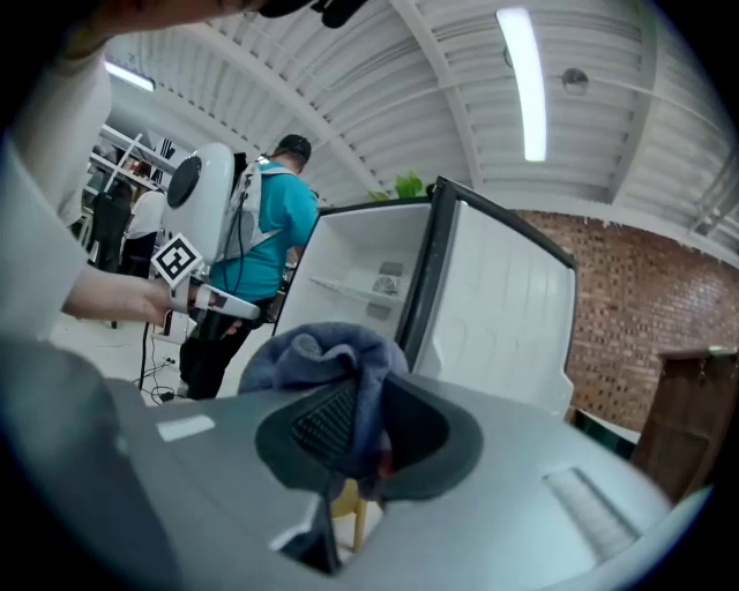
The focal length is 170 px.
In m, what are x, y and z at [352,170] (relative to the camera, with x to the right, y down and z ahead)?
(-0.257, -1.727, 2.249)

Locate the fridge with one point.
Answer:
(358, 289)

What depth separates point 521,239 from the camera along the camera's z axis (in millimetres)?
271

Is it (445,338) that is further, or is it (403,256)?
(403,256)

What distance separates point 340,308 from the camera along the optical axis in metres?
0.647

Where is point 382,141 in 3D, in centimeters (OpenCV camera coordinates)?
(15.5, -183.8, 178.9)

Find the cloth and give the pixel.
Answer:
[328, 353]

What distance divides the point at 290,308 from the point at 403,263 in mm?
385

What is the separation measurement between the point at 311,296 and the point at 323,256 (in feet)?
0.450

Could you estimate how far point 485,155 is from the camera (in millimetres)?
1427

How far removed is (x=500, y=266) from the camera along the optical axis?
0.850 feet

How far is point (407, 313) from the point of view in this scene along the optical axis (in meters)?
0.232

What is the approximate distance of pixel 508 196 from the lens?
1.585 metres

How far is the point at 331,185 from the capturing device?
2975mm

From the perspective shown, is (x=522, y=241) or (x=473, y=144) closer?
(x=522, y=241)

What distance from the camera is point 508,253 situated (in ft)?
0.866

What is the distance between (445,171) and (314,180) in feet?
7.785

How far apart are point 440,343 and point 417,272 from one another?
105 mm
